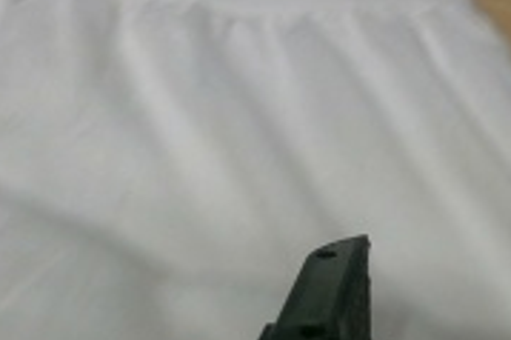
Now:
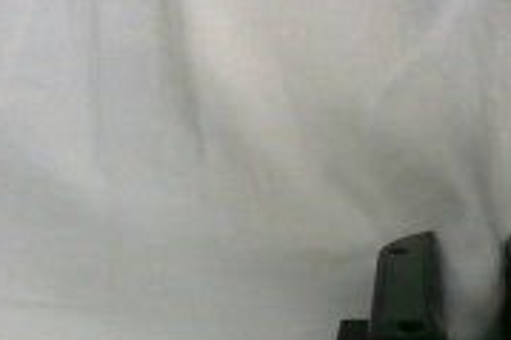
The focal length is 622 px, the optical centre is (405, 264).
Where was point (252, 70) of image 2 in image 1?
[203, 132]
